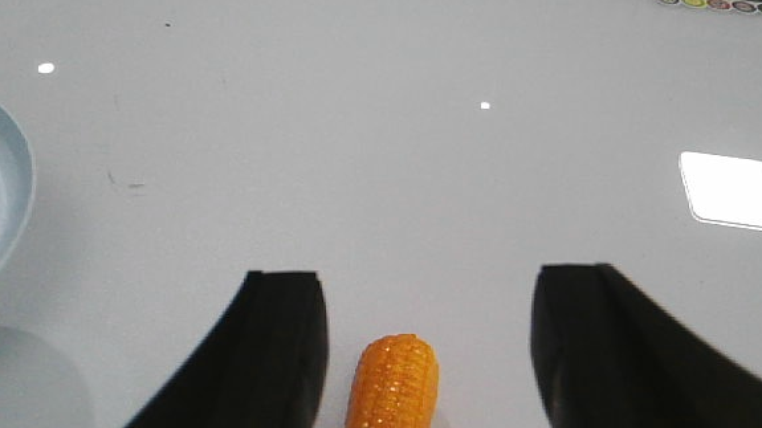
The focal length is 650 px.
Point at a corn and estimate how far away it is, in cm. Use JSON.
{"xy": [395, 386], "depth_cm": 32.0}
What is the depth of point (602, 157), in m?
0.530
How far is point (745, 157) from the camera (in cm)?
54.2
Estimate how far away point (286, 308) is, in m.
0.092
